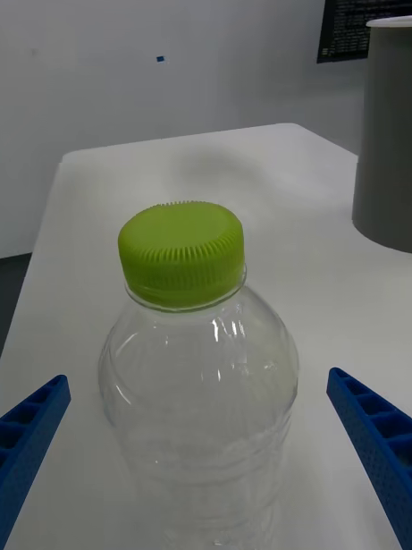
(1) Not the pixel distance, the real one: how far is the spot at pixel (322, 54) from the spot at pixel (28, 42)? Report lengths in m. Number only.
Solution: 1.14
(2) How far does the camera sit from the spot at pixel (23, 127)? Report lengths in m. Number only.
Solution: 1.50
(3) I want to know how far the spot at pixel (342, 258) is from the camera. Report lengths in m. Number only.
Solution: 0.42
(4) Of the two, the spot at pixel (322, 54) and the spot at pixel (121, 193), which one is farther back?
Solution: spot at pixel (322, 54)
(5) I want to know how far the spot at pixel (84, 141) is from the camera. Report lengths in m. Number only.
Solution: 1.59
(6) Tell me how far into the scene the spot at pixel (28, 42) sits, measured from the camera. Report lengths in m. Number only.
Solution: 1.35
